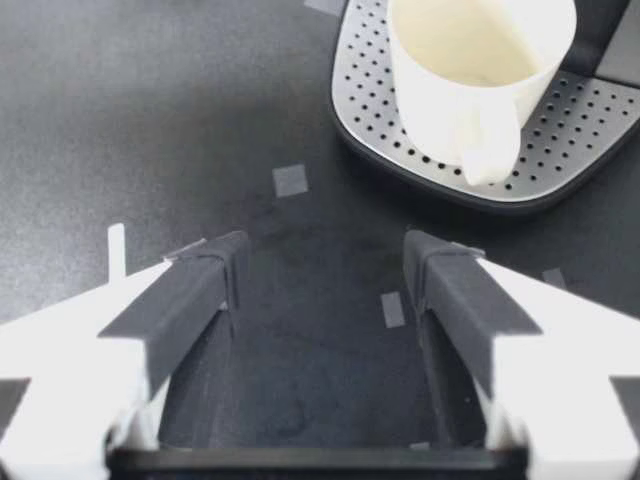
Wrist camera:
Give me the range from the camera to the spot at [474, 107]. Answer in cm. Roughly is fine. Digits only.
27

Less than 19 cm between the lens and the spot at [555, 126]? Write 1 for yes and 0 for no.
0

How much distance separates the camera from the spot at [623, 64], in cm? Roughly is fine. Digits only.
34

For the spot at [346, 129] and the spot at [434, 115], how much farther from the camera is the first, in cm? Roughly is fine. Digits only.
6

How far from the camera would you say the spot at [251, 189] is, in cm? Roughly is fine. Digits only.
38

